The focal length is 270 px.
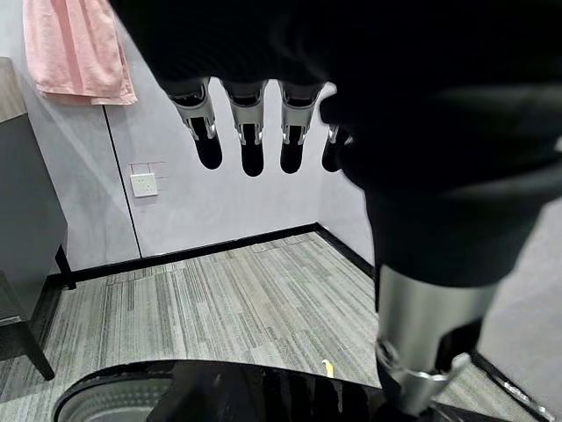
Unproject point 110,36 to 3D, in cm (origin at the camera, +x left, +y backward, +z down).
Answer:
(44.7, -69.1, -48.1)

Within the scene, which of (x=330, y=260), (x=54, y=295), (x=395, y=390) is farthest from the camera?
(x=330, y=260)

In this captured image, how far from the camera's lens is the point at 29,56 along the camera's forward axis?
653 millimetres

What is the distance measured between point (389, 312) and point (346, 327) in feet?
2.86

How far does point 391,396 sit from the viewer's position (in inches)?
3.73

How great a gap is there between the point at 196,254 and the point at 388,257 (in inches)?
47.14

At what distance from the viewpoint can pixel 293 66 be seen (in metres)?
0.06

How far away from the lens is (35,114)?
741 millimetres

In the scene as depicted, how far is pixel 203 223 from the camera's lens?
3.737 ft

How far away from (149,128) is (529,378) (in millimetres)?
1287

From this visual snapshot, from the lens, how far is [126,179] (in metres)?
0.93

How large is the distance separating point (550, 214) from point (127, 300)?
3.889 ft

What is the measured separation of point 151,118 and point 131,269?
57.9cm

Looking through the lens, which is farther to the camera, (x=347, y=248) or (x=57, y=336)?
(x=347, y=248)

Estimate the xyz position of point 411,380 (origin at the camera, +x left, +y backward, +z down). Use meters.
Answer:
(-0.036, -0.080, 0.045)

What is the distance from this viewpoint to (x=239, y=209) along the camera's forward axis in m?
1.19

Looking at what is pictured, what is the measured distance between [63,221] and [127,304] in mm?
322

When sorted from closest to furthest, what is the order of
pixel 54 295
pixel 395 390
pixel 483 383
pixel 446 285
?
pixel 446 285 < pixel 395 390 < pixel 483 383 < pixel 54 295

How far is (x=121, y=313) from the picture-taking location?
0.87 meters

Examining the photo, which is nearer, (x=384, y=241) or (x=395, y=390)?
(x=384, y=241)

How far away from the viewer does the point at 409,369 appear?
3.09 inches

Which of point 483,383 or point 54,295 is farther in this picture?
point 54,295

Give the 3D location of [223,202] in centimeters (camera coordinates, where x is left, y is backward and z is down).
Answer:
(26.3, -113.6, -9.8)
